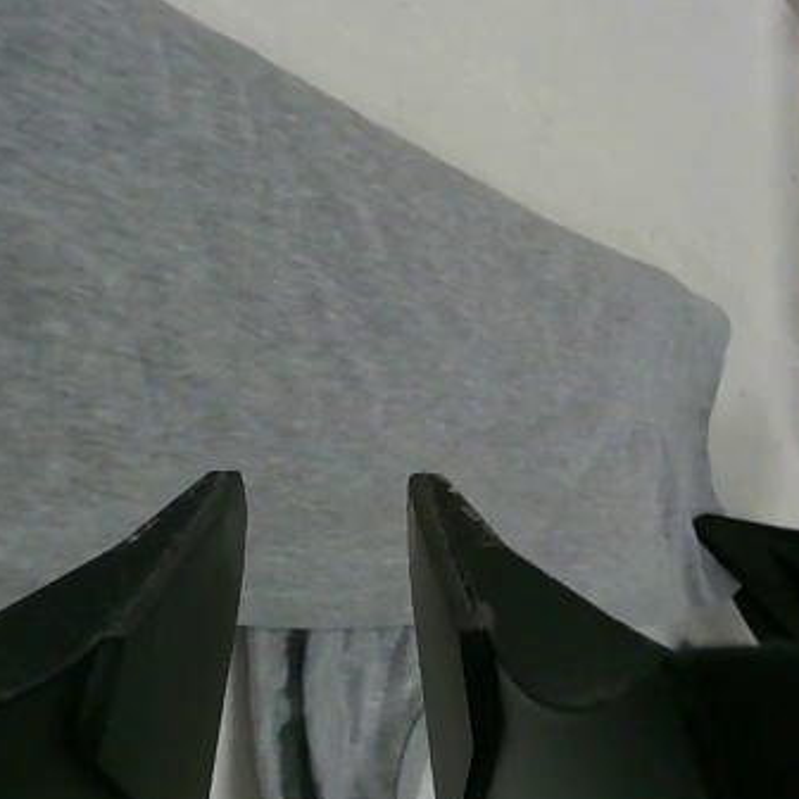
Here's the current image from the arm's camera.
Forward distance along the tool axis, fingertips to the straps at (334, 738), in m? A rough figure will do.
0.01 meters.
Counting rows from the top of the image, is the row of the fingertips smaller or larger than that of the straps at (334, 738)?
Smaller.
